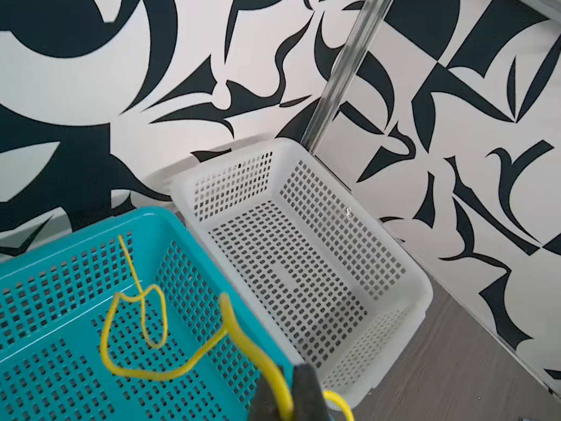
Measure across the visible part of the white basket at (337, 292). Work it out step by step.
Real span ≈ 35.9 cm
Edges: (213, 158), (396, 358)
Apparent span = √((396 − 213)² + (358 − 158)²) = 271 px
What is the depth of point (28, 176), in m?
0.391
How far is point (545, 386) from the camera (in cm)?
64.6
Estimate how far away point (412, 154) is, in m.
0.729
